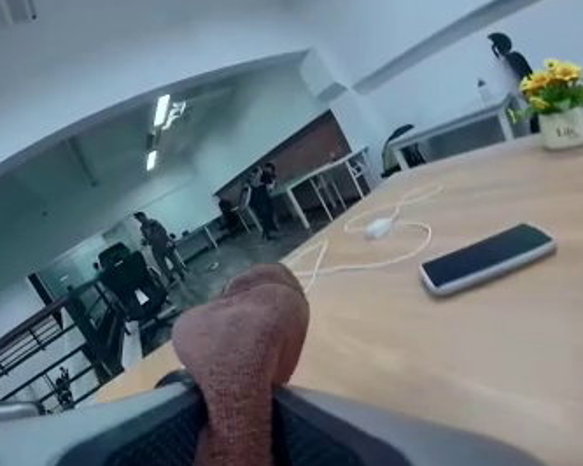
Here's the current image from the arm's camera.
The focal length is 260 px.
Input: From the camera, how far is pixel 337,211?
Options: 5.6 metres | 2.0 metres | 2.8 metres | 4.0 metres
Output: 4.0 metres
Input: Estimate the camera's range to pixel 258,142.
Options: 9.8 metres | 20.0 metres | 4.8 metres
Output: 4.8 metres
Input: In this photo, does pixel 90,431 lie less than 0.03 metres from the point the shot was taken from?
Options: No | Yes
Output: No
